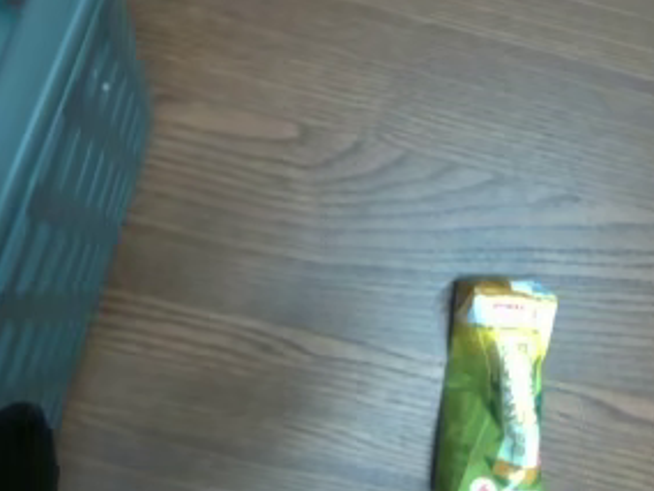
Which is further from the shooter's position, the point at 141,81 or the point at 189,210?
the point at 189,210

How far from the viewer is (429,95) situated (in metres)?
0.478

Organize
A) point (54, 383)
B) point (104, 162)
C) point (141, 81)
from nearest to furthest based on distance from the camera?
point (104, 162) → point (141, 81) → point (54, 383)

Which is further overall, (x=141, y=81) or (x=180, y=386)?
(x=180, y=386)

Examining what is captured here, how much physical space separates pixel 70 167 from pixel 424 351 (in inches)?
9.77

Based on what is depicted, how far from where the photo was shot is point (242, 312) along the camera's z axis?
1.527 ft

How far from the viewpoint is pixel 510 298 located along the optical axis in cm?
42.3

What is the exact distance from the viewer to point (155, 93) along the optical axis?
1.559ft

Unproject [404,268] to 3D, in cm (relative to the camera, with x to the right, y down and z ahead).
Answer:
(4.9, 1.4, 46.9)

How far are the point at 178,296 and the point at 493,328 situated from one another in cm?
18.8

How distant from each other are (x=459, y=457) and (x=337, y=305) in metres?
0.114

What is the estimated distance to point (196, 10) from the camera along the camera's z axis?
1.577 feet

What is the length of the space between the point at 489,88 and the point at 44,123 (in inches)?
13.55

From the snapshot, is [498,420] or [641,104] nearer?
[498,420]

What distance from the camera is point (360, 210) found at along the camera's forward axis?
47.2 cm

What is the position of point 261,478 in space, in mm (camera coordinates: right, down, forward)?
(-36, 135, 458)

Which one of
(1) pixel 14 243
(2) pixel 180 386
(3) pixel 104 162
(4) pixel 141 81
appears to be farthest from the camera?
(2) pixel 180 386

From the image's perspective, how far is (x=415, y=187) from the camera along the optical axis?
1.552 ft

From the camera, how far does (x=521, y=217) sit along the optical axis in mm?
473

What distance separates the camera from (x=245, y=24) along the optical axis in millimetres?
480

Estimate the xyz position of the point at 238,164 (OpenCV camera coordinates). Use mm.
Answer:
(-53, -50, 473)

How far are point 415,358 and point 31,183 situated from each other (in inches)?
12.16

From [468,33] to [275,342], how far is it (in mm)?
234
